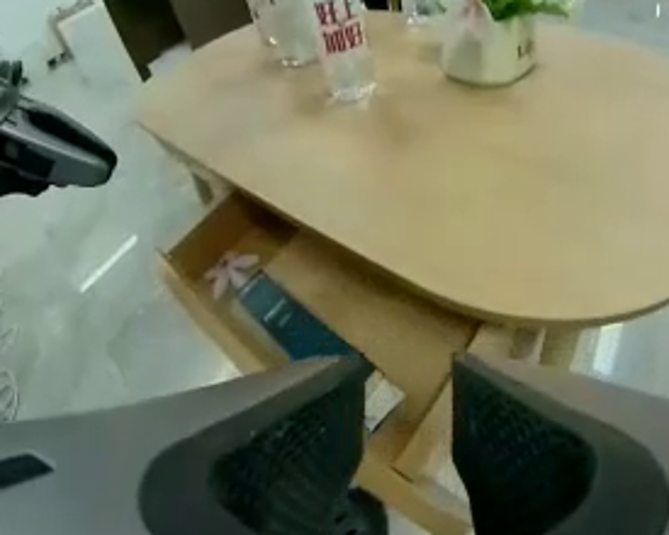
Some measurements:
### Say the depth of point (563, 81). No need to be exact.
Somewhere near 329 mm.

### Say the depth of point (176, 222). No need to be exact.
Somewhere near 1138 mm.

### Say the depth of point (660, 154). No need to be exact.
Somewhere near 231 mm.

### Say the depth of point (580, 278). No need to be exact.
Somewhere near 205 mm.

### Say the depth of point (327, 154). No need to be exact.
Somewhere near 359 mm.

